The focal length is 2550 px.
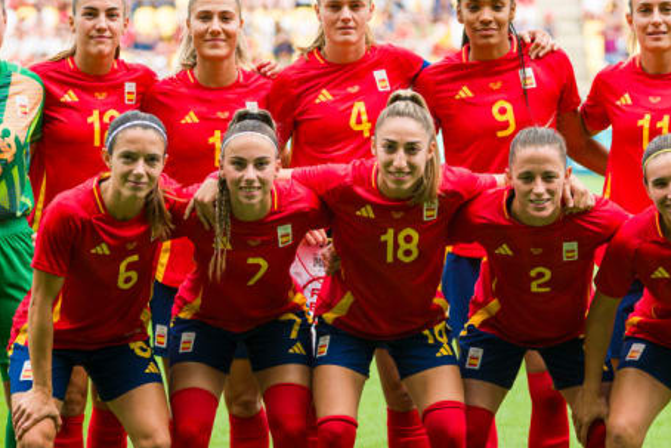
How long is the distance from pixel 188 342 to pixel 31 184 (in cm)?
160

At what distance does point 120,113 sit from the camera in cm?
1045

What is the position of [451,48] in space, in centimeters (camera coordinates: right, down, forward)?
(244, -369, 5351)

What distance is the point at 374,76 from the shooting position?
10.7 metres

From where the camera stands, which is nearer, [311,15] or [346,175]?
[346,175]

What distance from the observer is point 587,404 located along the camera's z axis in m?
9.42

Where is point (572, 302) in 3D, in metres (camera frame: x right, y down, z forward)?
(0.90, 0.30, 9.61)

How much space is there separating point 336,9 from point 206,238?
1.49 metres

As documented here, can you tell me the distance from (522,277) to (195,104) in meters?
1.75

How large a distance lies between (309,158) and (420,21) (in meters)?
44.7

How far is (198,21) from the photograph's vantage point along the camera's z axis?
10.3 m

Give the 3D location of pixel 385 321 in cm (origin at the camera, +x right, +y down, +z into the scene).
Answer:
(18, 36, 949)

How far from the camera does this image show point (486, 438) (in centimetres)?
958

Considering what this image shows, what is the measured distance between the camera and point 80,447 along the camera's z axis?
10.3 metres

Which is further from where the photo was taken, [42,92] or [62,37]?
[62,37]

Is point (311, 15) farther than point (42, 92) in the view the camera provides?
Yes

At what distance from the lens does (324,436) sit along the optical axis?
907 cm

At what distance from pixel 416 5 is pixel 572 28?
3.65m

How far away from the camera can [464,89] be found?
34.8 ft

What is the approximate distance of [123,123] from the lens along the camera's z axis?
9.00 meters

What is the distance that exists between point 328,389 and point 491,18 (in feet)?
6.27
